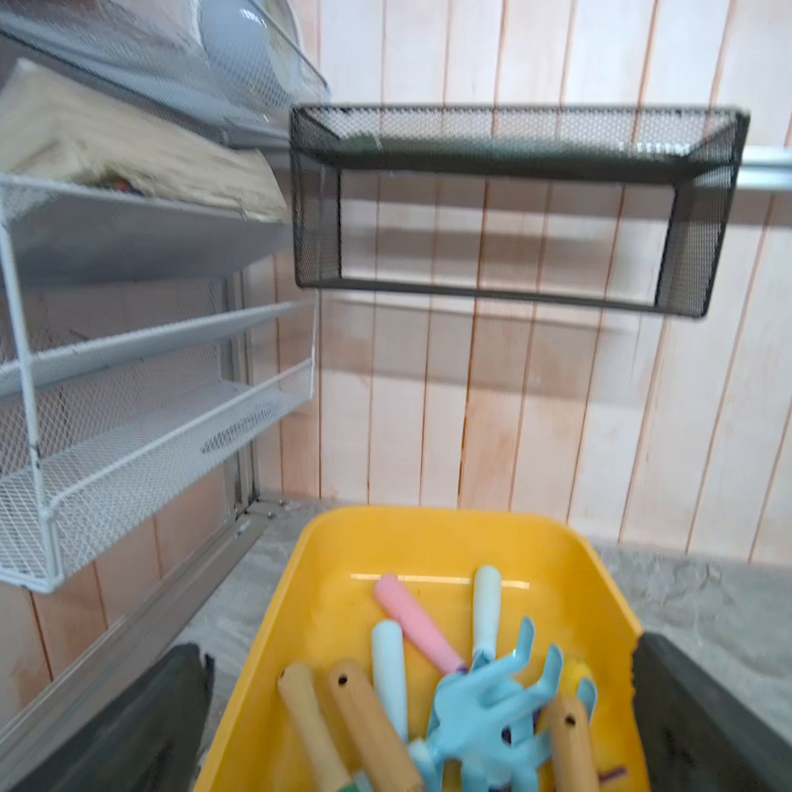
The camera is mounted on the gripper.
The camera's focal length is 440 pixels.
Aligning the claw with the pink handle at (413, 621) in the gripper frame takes 0.1 inches to the left and 8.8 inches down.
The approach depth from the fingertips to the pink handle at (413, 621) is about 7.3 inches.
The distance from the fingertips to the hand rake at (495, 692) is 9.9 inches.
